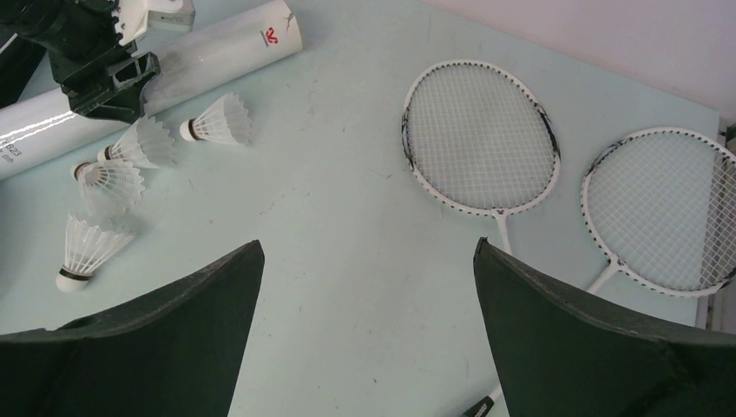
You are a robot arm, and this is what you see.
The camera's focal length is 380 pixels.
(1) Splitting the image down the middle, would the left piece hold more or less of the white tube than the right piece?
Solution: More.
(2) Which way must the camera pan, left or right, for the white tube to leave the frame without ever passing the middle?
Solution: Right.
